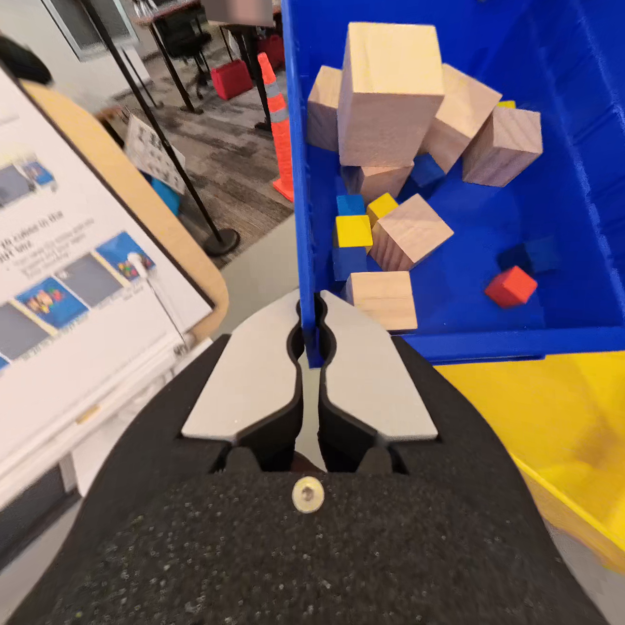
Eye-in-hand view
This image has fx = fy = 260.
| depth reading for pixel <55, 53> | 13ft |
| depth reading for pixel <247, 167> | 7ft |
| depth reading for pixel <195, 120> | 11ft |
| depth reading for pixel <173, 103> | 13ft |
